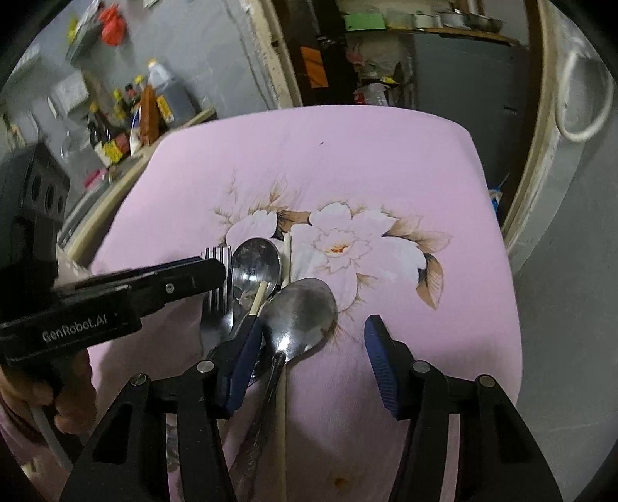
Determine whether the spot at (407, 368) is positioned at a distance of less than 20 cm from the camera.
=> Yes.
How far is the spot at (228, 256) located from the spot at (497, 290)?
=> 19 cm.
Distance of the spot at (228, 256) from the lens?
=> 18 cm.
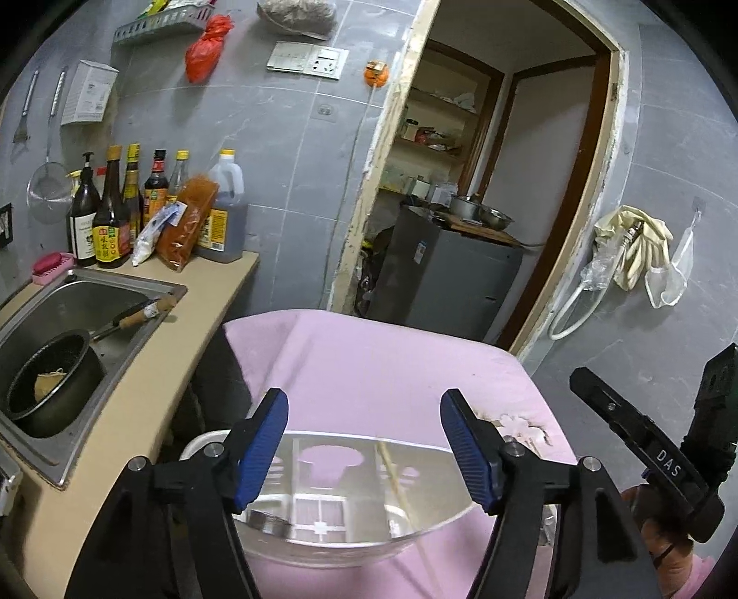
Determine whether the spot at (508, 460) is positioned at a distance of less than 3 cm from the camera.
=> No.
How far is the spot at (335, 398) located from the spot at (513, 328)?
=> 91 cm.
Distance of the spot at (298, 381) from the lens?
=> 35 cm.
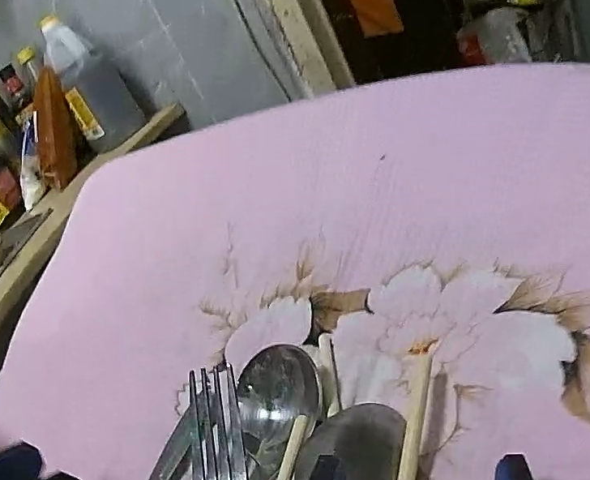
Determine whether the spot at (165, 103) is positioned at a distance of less than 100 cm from the camera.
=> Yes.
How far is the spot at (147, 173) located from the spot at (87, 222)?
=> 7 cm.
Distance of the spot at (74, 181) from the lens?
=> 74 cm.
